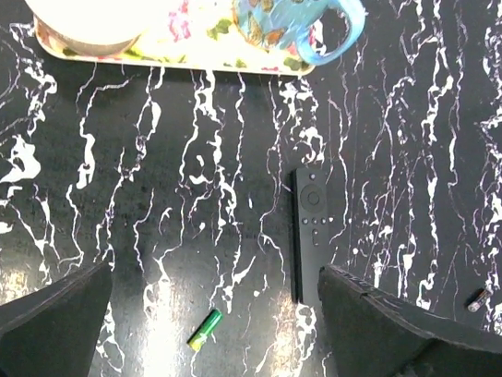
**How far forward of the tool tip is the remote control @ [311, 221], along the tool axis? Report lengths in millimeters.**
Approx. 177mm.

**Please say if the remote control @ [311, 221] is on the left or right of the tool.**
Right.

